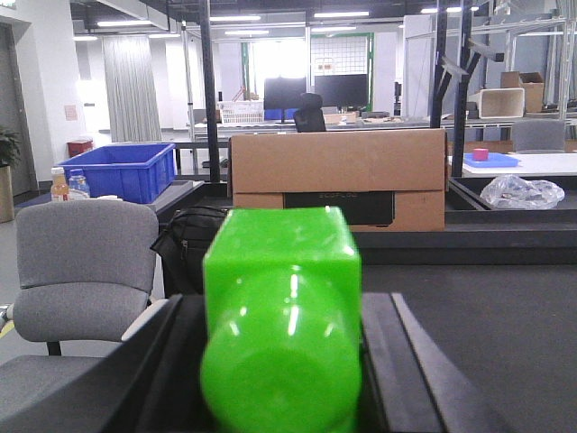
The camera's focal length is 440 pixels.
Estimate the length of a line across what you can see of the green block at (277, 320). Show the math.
Actual size ~ 2.9 cm
Edges: (207, 320), (360, 320)
Apparent size = 360 - 207 = 153 px
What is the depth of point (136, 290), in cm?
120.2
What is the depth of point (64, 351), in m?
1.61
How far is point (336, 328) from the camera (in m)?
0.08
